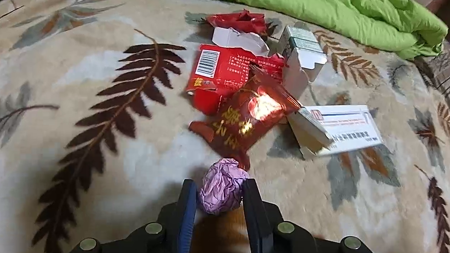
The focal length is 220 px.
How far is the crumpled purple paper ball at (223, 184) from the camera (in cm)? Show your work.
Physical size ≈ 3.4 cm
Edge pixels: (214, 215), (231, 159)
Apparent size = √((231 - 214)² + (215 - 159)²) = 59 px
Depth = focal length · physical size / apparent size = 220 · 3.4 / 59 = 12.7 cm
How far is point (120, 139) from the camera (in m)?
0.14
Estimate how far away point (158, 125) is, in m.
0.16
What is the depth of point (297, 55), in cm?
19.3
